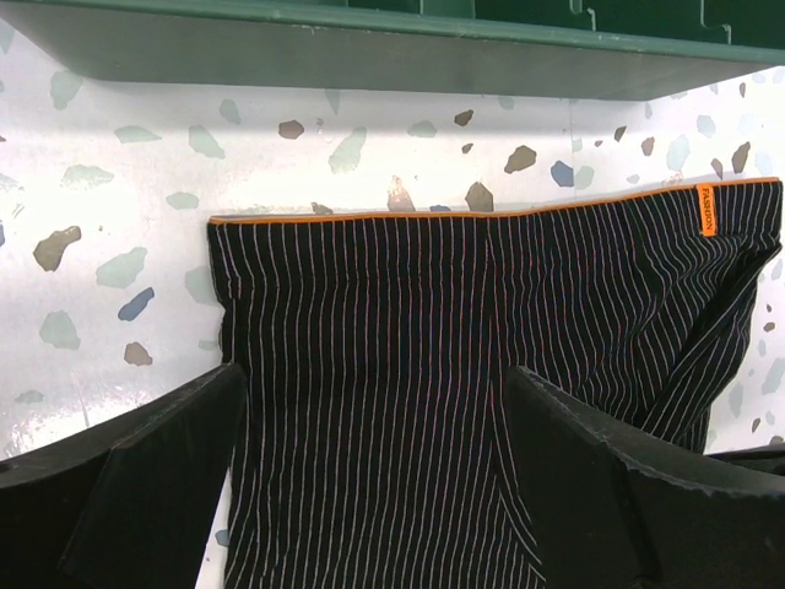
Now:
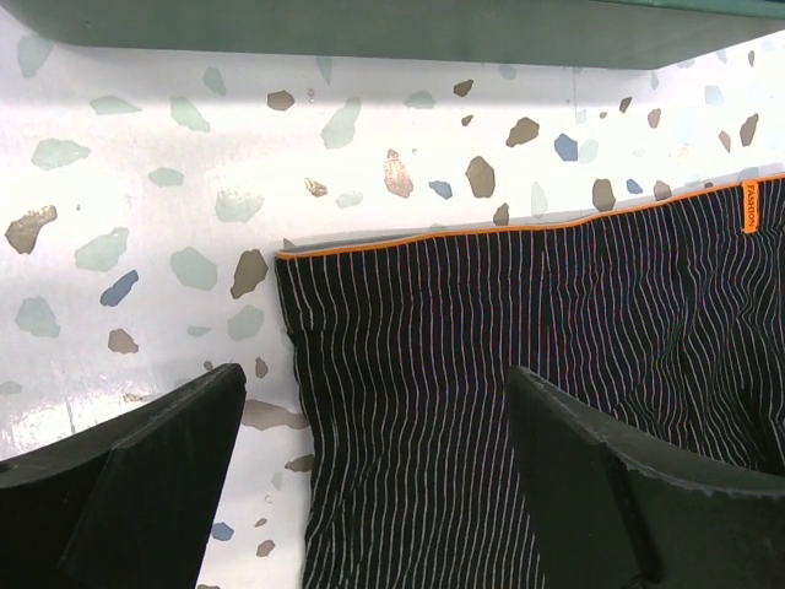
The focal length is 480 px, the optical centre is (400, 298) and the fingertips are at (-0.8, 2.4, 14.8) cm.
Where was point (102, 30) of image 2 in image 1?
[129, 68]
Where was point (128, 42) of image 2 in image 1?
[151, 77]
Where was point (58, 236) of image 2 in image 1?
[81, 254]
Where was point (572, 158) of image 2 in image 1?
[568, 184]
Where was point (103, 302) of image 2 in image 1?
[121, 317]
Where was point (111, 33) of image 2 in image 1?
[136, 71]
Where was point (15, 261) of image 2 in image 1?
[41, 278]
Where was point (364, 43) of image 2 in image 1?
[370, 78]
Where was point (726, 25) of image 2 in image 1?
[710, 66]
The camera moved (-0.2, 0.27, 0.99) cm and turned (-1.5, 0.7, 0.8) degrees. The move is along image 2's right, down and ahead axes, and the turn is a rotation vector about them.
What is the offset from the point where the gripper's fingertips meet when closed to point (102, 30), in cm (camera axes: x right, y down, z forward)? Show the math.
In image 1: (129, 68)
Lens distortion: small
Corrected for the turn = (129, 68) rotated by (1.5, -0.7, -0.8) degrees = (114, 55)
Parallax in y = 55 − 30 = 25 px
Pixels from centre = 55 − 298 = -243 px
Depth = (focal length × move down − pixels from centre × move ahead) ÷ parallax = (480 × 0.27 − (-243) × 0.99) ÷ 25 = (129.6 − (-240.57)) ÷ 25 = 370.17 ÷ 25 = 14.8 cm
Right of the camera ≈ -9.3 cm
Down from the camera ≈ -8.4 cm
Offset = (right, down, depth) − fingertips = (-9.3, -8.4, 14.8) − (-0.8, 2.4, 14.8) = (-8.5, -10.8, 0.0) cm
Would closing now pinch that exact spot? no
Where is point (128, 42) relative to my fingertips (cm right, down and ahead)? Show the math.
In image 1: (151, 77)
Lens distortion: small
Corrected for the turn = (151, 77) rotated by (1.5, -0.7, -0.8) degrees = (137, 64)
Parallax in y = 64 − 42 = 22 px
Pixels from centre = 64 − 298 = -234 px
Depth = (focal length × move down − pixels from centre × move ahead) ÷ parallax = (480 × 0.27 − (-234) × 0.99) ÷ 22 = (129.6 − (-231.66)) ÷ 22 = 361.26 ÷ 22 = 16.4 cm
Right of the camera ≈ -9.4 cm
Down from the camera ≈ -8.8 cm
Offset = (right, down, depth) − fingertips = (-9.4, -8.8, 16.4) − (-0.8, 2.4, 14.8) = (-8.6, -11.2, 1.6) cm
Would closing now pinch that exact spot? no
